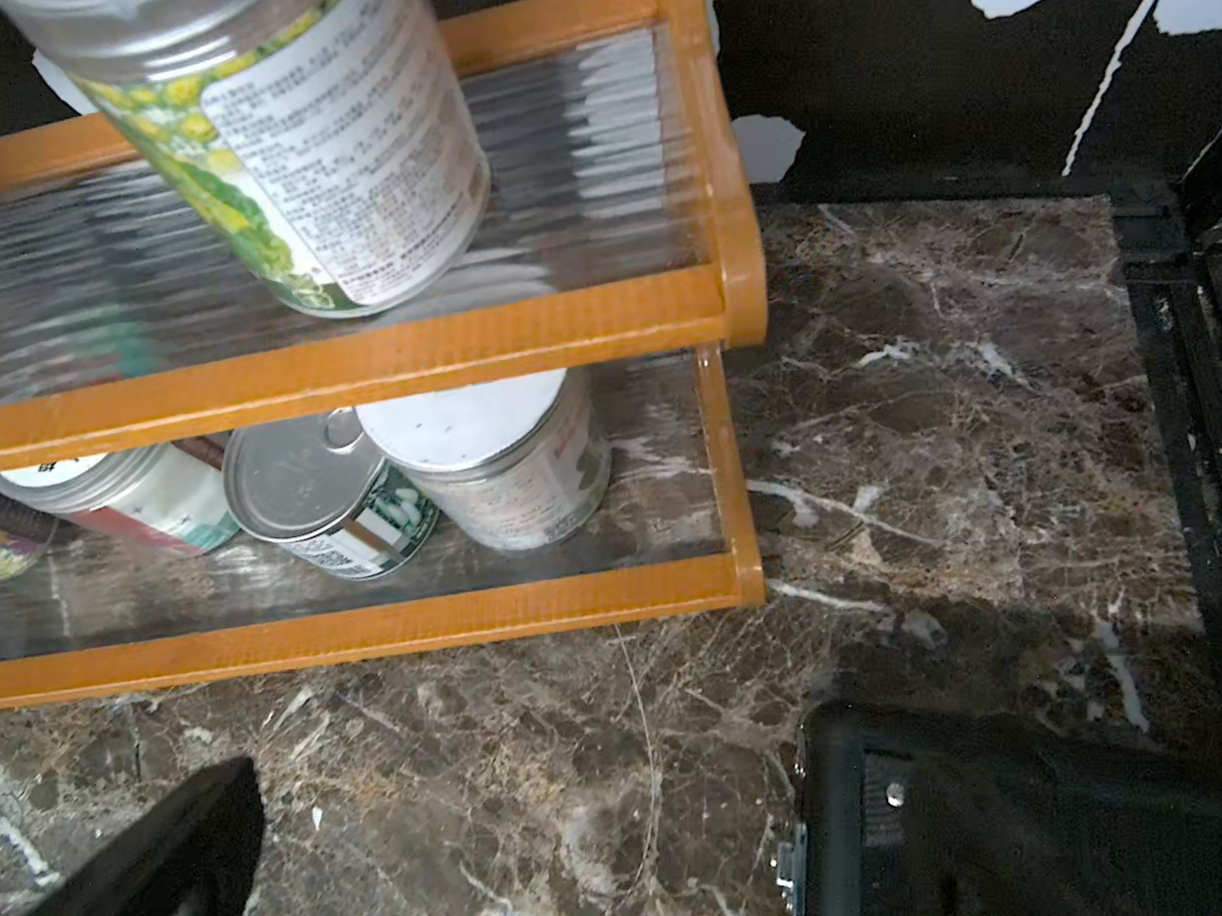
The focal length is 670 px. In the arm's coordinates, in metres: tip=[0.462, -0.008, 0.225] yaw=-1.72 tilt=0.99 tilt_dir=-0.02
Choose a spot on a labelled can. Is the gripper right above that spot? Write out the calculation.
Labelled can: pixel (318, 493)
Going straight down, the gripper lands at: (671, 808)
Gap right in the picture ≈ -0.132 m
Gap up in the picture ≈ 0.103 m
Picture right, in the arm's axes = (cos(yaw), sin(yaw)) = (cos(-1.72), sin(-1.72)) = (-0.149, -0.989)
Picture up, in the arm's axes = (-sin(yaw), cos(yaw)) = (0.989, -0.149)
Move = gap right × picture right + gap up × picture up = -0.132 × (-0.149, -0.989) + 0.103 × (0.989, -0.149) = (0.122, 0.115) m
Goal = tip + move = (0.462, -0.008) + (0.122, 0.115) = (0.584, 0.107) m
Length of the move = √(0.122² + 0.115²) = 0.168 m
Lined up (within 0.02 m)? 0.168 ≥ 0.02, so no
